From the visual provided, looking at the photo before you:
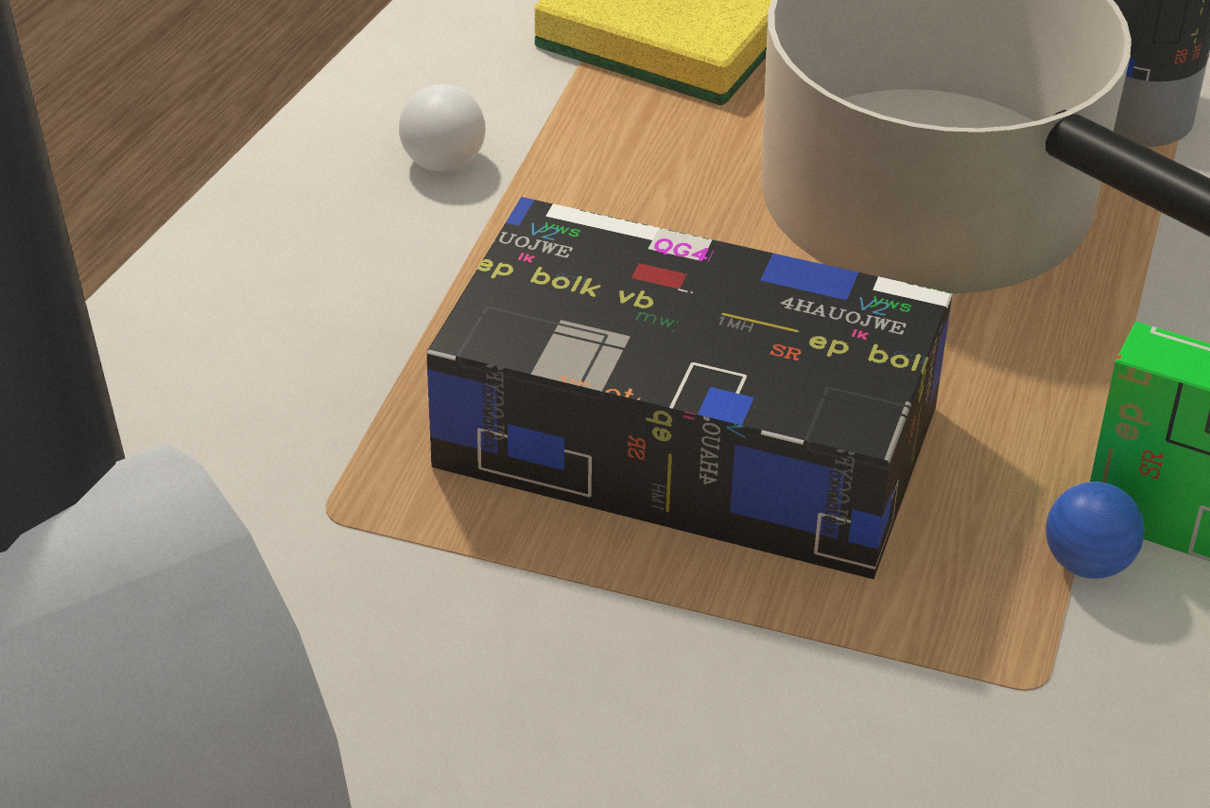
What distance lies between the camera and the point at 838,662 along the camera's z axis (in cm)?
96.3

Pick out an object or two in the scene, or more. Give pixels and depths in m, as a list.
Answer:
- box [689,383]: 0.983 m
- pot [948,177]: 1.087 m

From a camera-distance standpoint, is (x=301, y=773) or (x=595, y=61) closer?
(x=301, y=773)

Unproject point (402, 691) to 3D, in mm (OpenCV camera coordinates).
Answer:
(-80, 113, 948)

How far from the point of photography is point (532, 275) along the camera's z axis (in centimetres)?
103.3

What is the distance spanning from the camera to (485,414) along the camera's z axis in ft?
3.309

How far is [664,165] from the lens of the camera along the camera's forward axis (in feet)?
3.957

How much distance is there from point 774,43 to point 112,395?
0.343 metres

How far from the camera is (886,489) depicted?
96.2 cm

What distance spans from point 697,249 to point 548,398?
10.8 centimetres

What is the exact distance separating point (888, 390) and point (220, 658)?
1.892 ft

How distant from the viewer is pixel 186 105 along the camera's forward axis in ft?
8.931

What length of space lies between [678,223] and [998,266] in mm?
157

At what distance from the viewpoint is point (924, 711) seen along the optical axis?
0.945m

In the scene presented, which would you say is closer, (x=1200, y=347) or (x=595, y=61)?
(x=1200, y=347)

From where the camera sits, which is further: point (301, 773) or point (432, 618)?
point (432, 618)

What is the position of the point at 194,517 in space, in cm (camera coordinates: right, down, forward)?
(-7.7, 2.1, 45.3)

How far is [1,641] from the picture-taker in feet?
1.411
